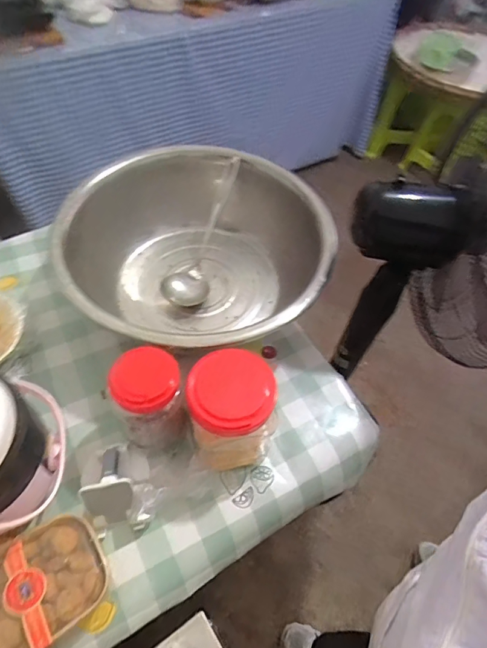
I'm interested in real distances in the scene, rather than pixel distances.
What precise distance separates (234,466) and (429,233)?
44.2cm

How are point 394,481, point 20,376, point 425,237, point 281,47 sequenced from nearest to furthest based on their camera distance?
point 425,237, point 20,376, point 394,481, point 281,47

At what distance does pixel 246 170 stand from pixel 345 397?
18.74 inches

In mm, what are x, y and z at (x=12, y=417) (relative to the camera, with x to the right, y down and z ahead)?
(-264, 108, 477)

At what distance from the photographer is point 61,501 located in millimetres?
584

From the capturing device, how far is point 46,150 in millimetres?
1500

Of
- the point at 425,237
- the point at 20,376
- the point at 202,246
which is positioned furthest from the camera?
the point at 202,246

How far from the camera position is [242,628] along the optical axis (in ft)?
3.472

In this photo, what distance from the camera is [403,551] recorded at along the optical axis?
3.927 ft

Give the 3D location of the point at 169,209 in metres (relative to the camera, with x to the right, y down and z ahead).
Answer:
(-0.142, -0.221, 0.802)

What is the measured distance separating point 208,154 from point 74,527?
661mm

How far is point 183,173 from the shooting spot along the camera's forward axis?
789 mm

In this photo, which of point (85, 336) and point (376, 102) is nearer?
point (85, 336)

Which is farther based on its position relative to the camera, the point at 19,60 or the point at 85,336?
the point at 19,60

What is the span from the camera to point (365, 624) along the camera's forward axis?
41.93 inches

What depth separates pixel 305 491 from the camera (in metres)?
0.622

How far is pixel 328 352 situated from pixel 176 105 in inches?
50.24

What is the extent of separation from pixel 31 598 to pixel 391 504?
1.066 metres

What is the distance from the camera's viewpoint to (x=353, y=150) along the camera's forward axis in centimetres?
229.3

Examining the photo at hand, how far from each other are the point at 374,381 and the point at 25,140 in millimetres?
1490

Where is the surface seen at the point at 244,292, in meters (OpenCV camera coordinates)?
(0.002, -0.062, 0.817)

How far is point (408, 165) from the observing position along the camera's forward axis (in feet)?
6.802
